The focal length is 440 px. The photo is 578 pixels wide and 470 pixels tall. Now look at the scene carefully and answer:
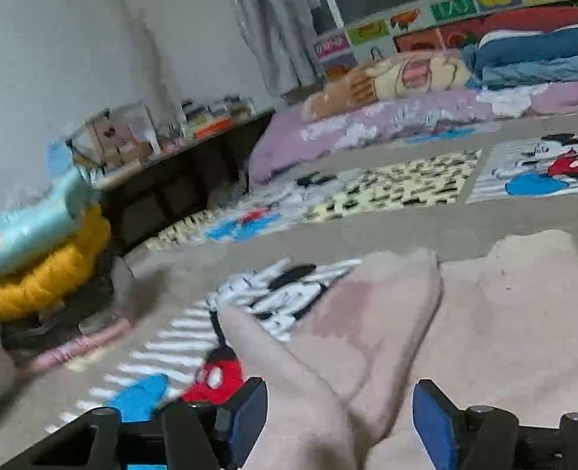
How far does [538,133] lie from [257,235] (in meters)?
0.606

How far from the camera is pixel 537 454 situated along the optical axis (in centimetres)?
6.9

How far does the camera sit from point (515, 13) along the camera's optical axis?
48.97 inches

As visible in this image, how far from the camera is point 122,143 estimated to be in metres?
1.988

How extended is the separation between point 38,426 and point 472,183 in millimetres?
664

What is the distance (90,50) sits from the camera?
1.989 metres

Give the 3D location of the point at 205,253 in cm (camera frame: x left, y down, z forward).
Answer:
(15.4, 3.2, 79.8)

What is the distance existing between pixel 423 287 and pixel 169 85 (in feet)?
7.444

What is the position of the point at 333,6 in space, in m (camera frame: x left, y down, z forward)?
(-0.161, -0.968, 1.666)

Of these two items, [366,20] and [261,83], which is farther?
[261,83]

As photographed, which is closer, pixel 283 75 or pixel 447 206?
pixel 447 206

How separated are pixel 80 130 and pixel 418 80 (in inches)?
57.68

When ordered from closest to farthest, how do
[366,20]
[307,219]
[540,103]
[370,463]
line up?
[370,463], [307,219], [540,103], [366,20]

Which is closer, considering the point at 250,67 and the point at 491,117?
the point at 491,117

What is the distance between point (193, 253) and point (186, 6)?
1.738 m

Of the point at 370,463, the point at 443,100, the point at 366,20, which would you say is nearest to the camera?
the point at 370,463

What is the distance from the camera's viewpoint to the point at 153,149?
1.967 metres

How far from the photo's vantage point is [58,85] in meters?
1.853

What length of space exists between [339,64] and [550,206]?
4.802ft

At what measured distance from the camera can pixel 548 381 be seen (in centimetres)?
18.0

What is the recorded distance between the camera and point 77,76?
1.928m

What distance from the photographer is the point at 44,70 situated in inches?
70.60

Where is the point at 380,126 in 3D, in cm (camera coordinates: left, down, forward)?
(-26.3, -32.4, 125.5)
